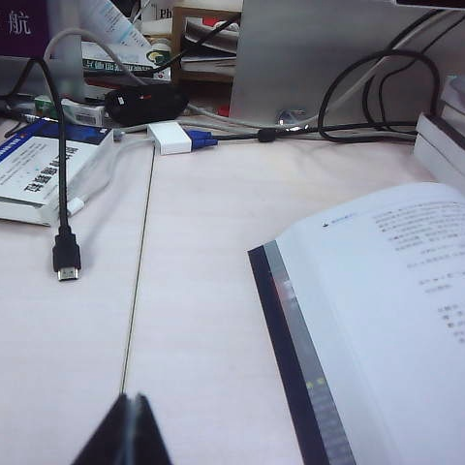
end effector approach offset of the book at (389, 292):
15.3 cm
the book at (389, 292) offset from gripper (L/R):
Right 13.7 cm
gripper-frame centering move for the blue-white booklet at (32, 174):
Left 12.5 cm, then down 6.9 cm
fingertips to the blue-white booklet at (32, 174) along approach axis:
31.4 cm
